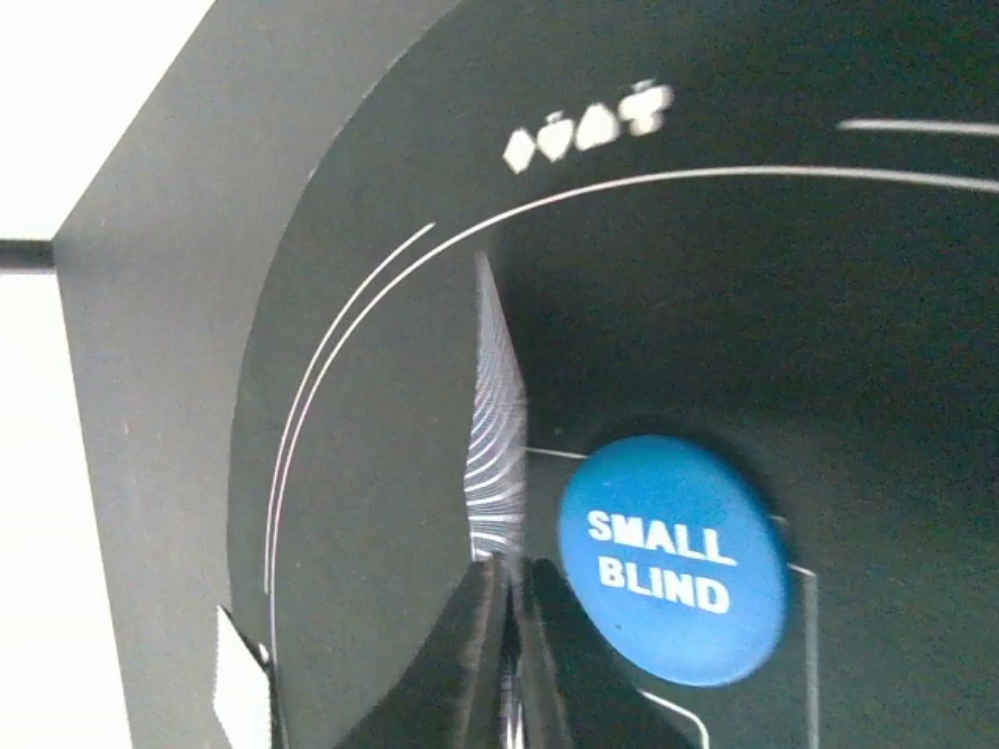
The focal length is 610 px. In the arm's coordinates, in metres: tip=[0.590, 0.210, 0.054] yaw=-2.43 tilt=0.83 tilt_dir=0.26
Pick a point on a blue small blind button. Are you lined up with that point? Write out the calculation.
Blue small blind button: pixel (673, 554)
Where the gripper would land, going straight down: (633, 530)
Offset right in the image: about 0.009 m
Offset up in the image: about -0.002 m
Image right, in the arm's axes = (cos(yaw), sin(yaw)) = (cos(-2.43), sin(-2.43)) = (-0.757, -0.653)
Image up, in the arm's axes = (-sin(yaw), cos(yaw)) = (0.653, -0.757)
Move = offset right * image right + offset up * image up = 0.009 * (-0.757, -0.653) + (-0.002) * (0.653, -0.757) = (-0.008, -0.004) m
New position = tip + move = (0.590, 0.210) + (-0.008, -0.004) = (0.582, 0.206) m
Distance to move = sqrt((-0.008)^2 + (-0.004)^2) = 0.009 m
Lined up (within 0.02 m)? 0.009 < 0.02, so yes
